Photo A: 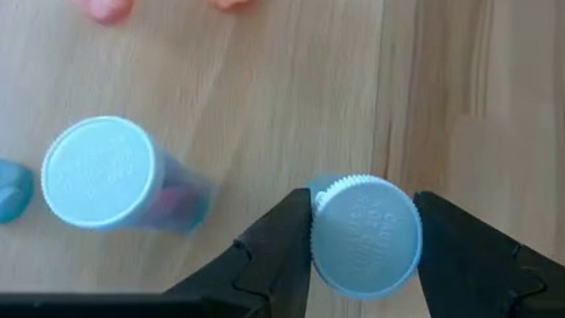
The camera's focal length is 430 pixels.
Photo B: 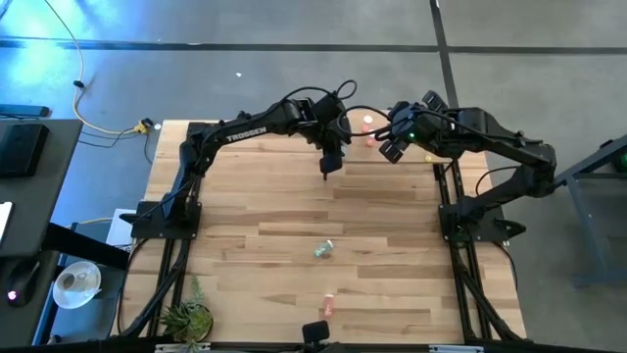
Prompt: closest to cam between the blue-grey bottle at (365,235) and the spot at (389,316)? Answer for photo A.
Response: blue-grey bottle at (365,235)

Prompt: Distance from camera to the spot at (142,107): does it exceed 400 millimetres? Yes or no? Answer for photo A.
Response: no

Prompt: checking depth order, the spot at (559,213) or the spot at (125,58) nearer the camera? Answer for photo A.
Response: spot at (125,58)

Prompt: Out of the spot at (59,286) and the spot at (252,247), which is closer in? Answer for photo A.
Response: spot at (252,247)

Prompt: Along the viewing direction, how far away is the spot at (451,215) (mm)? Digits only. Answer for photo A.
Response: 86

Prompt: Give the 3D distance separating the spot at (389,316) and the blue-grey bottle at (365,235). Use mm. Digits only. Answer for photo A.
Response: 217

